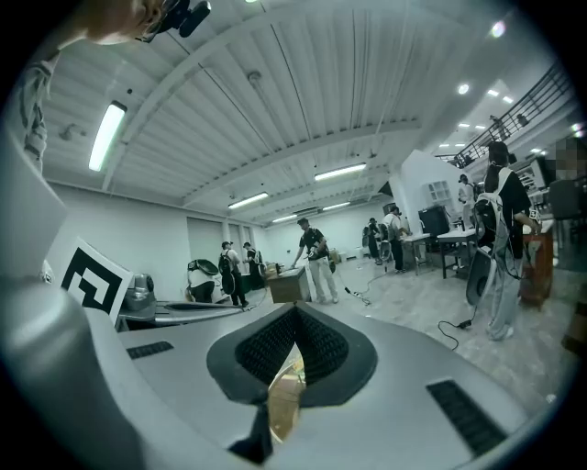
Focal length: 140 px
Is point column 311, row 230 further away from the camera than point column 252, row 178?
Nope
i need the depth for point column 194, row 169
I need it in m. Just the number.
2.09
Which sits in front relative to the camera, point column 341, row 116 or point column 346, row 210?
point column 341, row 116
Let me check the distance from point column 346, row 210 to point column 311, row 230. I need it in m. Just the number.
3.32
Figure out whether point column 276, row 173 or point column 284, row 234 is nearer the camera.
point column 276, row 173
